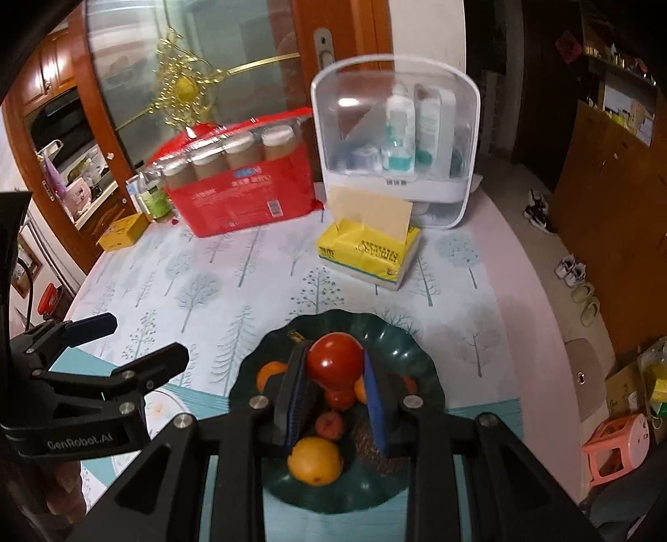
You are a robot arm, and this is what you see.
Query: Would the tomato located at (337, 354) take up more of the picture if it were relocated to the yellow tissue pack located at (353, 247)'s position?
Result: No
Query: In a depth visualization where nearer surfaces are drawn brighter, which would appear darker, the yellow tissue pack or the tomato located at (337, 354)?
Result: The yellow tissue pack
